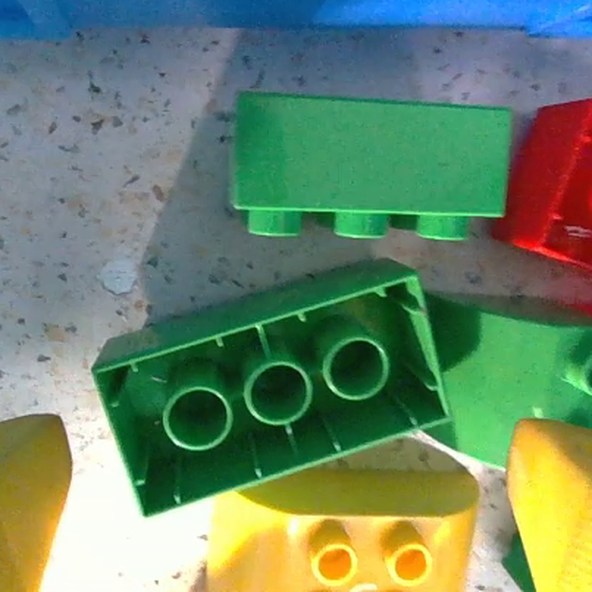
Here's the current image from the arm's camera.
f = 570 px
[request] how much to nudge the hand left or right for the upturned green brick near [272, 387]
Answer in millimetres. Roughly is fine. Return JSON. Use signs: + is right.
[reply] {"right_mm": -3}
[request] Before grasping the yellow brick near [347, 533], does the gripper need to go left? Return JSON.
[reply] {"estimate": false}
[request] vertical offset of the yellow brick near [347, 533] from the tool axis in the gripper frame? Answer in millimetres. Roughly is fine. Return JSON. Count down as positive.
[reply] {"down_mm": 34}
